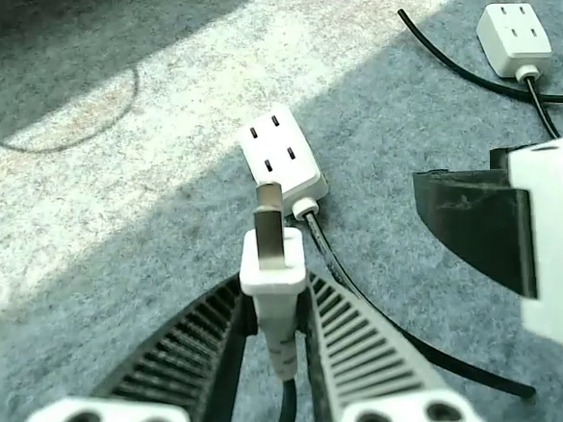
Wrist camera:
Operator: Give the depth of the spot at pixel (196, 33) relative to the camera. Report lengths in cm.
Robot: 29.2cm
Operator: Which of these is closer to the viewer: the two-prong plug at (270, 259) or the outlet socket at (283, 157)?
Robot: the two-prong plug
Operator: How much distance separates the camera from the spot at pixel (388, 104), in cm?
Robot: 25.2cm
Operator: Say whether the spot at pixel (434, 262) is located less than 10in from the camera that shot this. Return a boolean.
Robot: true
